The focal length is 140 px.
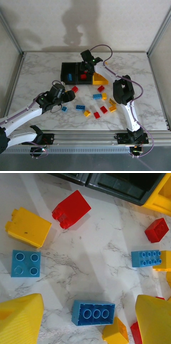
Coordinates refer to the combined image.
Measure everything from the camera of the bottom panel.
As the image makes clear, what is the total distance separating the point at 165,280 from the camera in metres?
0.32

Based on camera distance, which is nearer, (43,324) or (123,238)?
(43,324)

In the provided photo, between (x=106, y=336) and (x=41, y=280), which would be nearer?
(x=41, y=280)

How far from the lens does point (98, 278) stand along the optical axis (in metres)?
0.23

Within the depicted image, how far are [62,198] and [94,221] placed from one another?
6.4cm

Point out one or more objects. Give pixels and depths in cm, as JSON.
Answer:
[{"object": "blue brick", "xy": [93, 312], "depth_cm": 20.1}]

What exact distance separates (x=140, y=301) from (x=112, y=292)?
167 mm

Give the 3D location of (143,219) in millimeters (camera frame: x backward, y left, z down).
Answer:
(-296, -125, -85)

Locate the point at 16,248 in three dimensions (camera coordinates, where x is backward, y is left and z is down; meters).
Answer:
(-0.179, 0.088, -0.013)

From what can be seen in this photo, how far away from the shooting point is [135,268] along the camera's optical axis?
278 mm

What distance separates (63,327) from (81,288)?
0.198 feet

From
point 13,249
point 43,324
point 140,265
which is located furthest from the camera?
point 140,265

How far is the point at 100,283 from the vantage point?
237 mm

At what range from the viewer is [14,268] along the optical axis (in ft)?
0.52

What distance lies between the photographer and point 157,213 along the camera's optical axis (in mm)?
324

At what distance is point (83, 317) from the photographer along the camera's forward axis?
19.5 cm

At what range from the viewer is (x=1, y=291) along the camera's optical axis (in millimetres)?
169

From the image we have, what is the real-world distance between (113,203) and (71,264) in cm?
14.3
